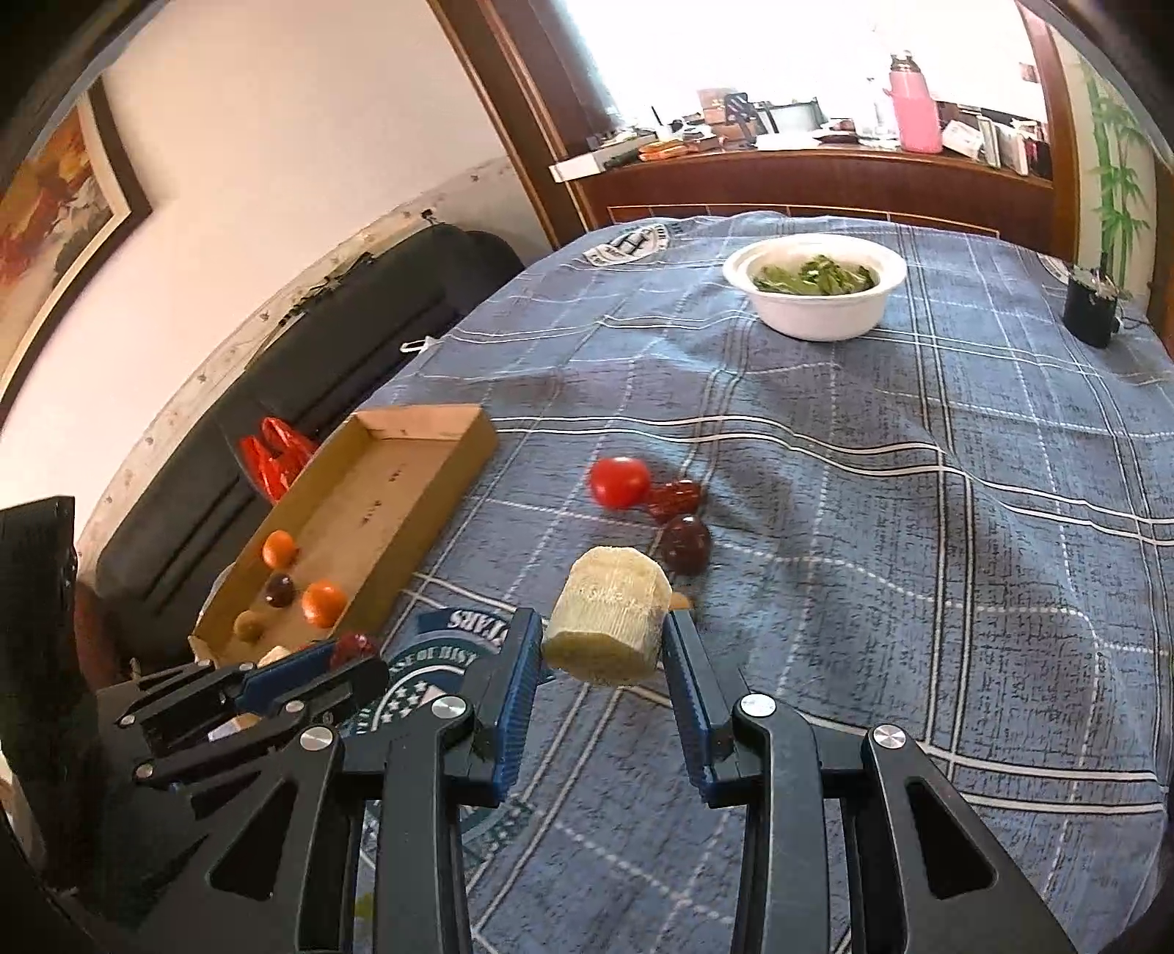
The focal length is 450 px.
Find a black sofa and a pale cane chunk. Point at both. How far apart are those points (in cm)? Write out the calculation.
Black sofa: at (309, 351), depth ≈ 105.5 cm
Pale cane chunk: at (611, 626), depth ≈ 11.3 cm
Gap across the image ≈ 96.5 cm
Depth gap = 105.5 - 11.3 = 94.2 cm
Total distance = √(gap across the image² + depth gap²) = √(96.5² + 94.2²) = 134.9 cm
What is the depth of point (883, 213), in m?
0.53
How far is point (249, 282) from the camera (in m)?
1.00
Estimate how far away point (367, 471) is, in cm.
40.7
